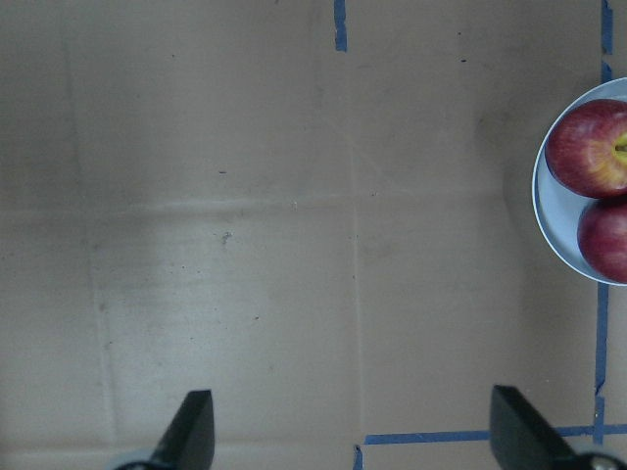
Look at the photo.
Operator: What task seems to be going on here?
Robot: Possibly picking or placing fruit
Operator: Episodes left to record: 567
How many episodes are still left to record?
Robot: 567 episodes
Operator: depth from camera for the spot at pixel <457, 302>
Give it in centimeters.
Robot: 42.5 cm
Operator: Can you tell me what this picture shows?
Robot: A view from above of a brown, cardboard-like surface marked with strips of blue tape, with a pale dish of dark red apples at the right and dark gripper fingers at the bottom edge.
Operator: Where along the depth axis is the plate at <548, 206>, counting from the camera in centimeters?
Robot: 40.4 cm
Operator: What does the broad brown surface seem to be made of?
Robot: It looks like cardboard or thick brown paper.
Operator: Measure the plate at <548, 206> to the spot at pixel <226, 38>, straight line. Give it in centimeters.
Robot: 32.3 cm
